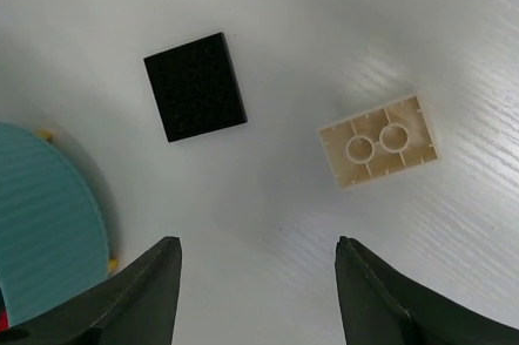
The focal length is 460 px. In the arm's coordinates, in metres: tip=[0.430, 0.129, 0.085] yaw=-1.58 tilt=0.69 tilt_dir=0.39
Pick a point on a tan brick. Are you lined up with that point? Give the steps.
Tan brick: pixel (379, 141)
Spot straight below the gripper: (317, 180)
Gap right in the image ≈ 0.032 m
Gap up in the image ≈ 0.025 m
Image right, in the arm's axes = (cos(yaw), sin(yaw)) = (cos(-1.58), sin(-1.58)) = (-0.009, -1.000)
Image up, in the arm's axes = (-sin(yaw), cos(yaw)) = (1.000, -0.009)
Move = gap right · image right + gap up · image up = 0.032 · (-0.009, -1.000) + 0.025 · (1.000, -0.009) = (0.025, -0.032) m
Goal = tip + move = (0.430, 0.129) + (0.025, -0.032) = (0.455, 0.097) m
Distance to move = √(0.025² + (-0.032)²) = 0.041 m
Lined up (within 0.02 m)? 0.041 ≥ 0.02, so no
